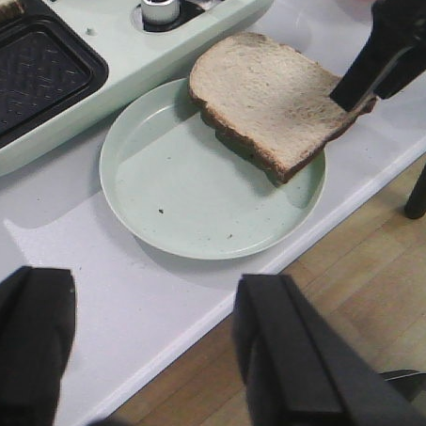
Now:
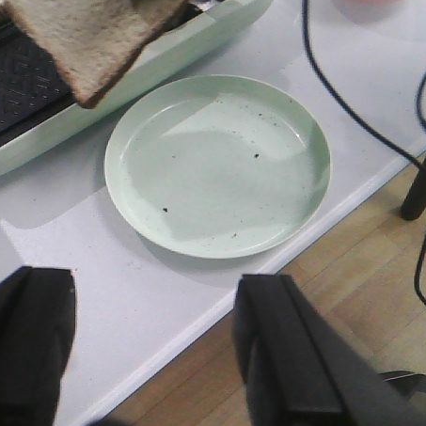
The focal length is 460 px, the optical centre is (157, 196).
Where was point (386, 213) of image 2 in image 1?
[389, 211]
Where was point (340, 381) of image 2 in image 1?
on the gripper
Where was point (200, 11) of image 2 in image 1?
[202, 11]
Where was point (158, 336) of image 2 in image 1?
[161, 335]
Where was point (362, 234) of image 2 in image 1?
[366, 233]
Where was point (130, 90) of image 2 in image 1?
[132, 90]
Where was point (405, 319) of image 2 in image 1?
[410, 318]
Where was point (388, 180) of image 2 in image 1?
[391, 178]
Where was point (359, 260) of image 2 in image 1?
[364, 259]
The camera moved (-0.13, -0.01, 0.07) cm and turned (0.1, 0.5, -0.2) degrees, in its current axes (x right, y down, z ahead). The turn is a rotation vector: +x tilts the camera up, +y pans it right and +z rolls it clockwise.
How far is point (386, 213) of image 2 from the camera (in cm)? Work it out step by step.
In image 1: (389, 211)
Lens distortion: small
Corrected for the turn = (389, 211) rotated by (-0.1, -0.5, 0.2) degrees = (384, 213)
Disparity in x = 384 − 386 = -2 px, too small to triangulate
Depth by eye ≈ 120.1 cm
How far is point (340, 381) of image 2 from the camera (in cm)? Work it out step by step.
In image 1: it moves with the camera, so can't triangulate
Depth by eye ≈ 7.6 cm
